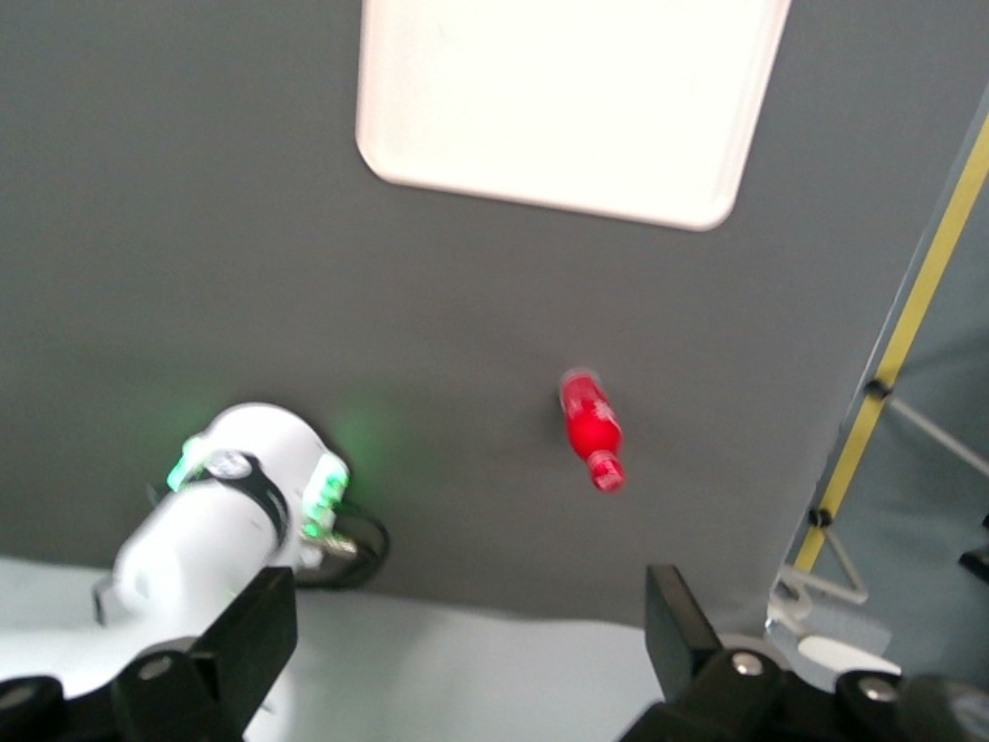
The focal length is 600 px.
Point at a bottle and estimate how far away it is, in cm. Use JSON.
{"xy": [592, 424], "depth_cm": 57.6}
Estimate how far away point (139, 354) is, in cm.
65.5
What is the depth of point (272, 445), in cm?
66.2
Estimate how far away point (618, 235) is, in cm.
62.0
